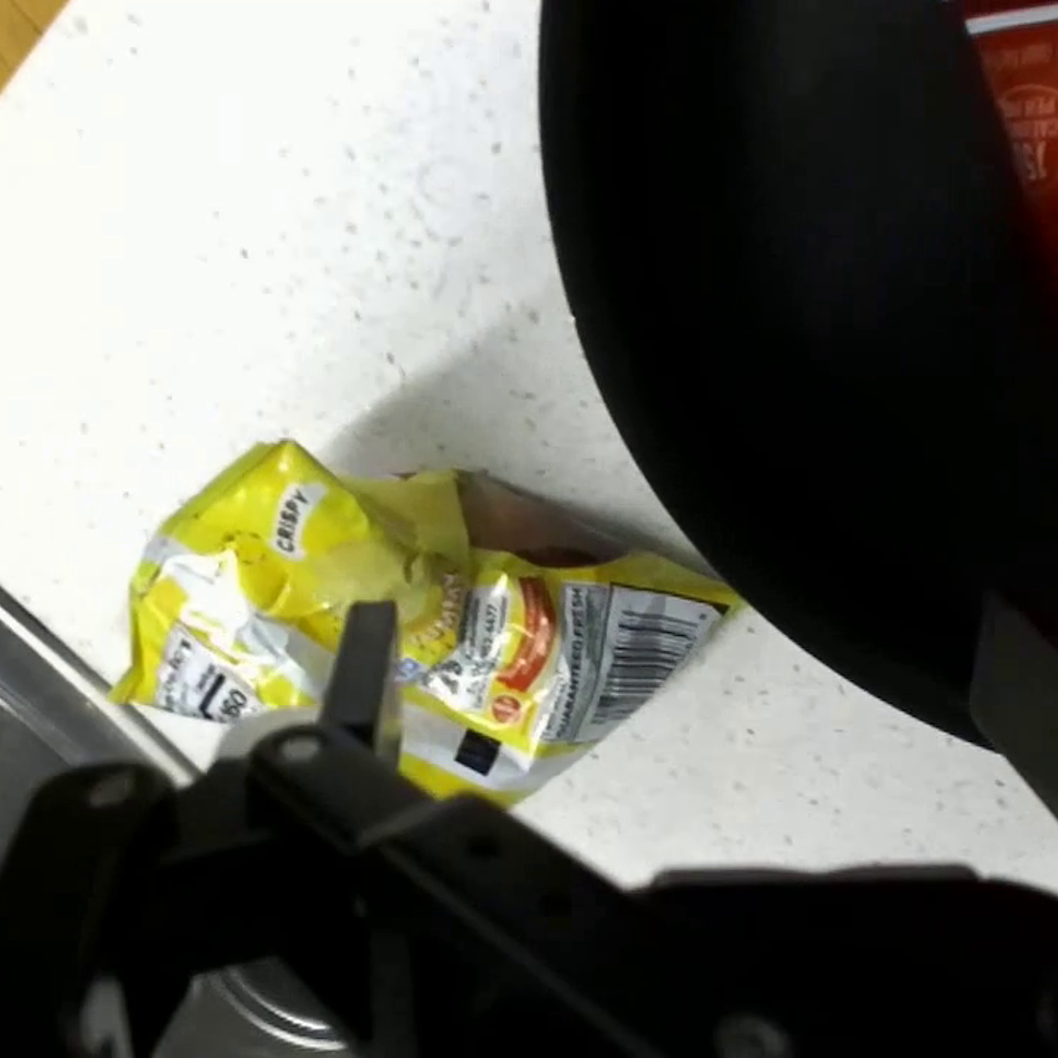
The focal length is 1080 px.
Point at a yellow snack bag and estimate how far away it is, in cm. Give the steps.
Position in the image: (553, 619)
Edge pixels: (149, 544), (652, 692)
Size in the image = √((652 - 149)² + (692 - 544)²) = 524 px
Actual size ≈ 13.2 cm
Depth = focal length × actual size / size in the image = 1080 × 13.2 / 524 = 27.2 cm
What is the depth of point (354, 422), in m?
0.298
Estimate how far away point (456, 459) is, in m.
0.295
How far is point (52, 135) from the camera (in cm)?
28.2
